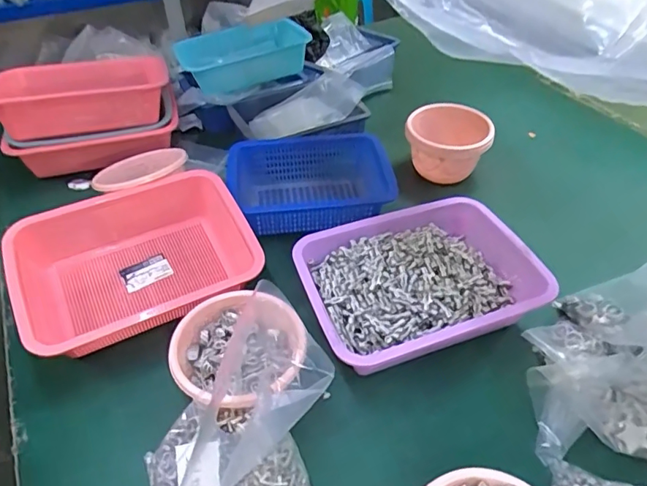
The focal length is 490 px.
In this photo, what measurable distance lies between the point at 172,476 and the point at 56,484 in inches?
6.65

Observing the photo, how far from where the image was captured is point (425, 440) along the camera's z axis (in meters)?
0.56

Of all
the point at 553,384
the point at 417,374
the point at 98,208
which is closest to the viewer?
the point at 553,384

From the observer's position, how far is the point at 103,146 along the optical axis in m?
0.84

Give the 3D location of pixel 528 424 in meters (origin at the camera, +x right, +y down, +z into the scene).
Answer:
(0.242, 0.213, 0.576)

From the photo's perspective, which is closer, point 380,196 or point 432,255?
point 432,255

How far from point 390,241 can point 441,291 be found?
0.336 ft

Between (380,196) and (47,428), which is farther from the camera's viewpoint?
(380,196)

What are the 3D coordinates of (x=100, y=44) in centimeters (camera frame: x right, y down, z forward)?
(-44.4, -39.5, 97.4)

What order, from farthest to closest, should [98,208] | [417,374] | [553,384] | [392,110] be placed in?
[392,110], [98,208], [417,374], [553,384]

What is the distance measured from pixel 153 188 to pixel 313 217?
0.24 meters

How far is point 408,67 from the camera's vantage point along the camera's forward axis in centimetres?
113.7

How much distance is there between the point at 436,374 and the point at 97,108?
72.2 cm

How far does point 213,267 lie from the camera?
81.1 centimetres

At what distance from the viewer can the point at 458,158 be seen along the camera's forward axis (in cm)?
84.3

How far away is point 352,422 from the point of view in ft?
1.90

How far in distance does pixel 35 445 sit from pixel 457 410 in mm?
492

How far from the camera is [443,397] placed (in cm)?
59.8

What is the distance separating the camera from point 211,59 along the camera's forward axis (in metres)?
1.02

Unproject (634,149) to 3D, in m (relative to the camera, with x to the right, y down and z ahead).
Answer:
(0.685, -0.205, 1.078)

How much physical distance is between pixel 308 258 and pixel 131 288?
26.0 centimetres

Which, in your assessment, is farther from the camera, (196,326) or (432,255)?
(432,255)

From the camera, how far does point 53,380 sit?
61.3 centimetres
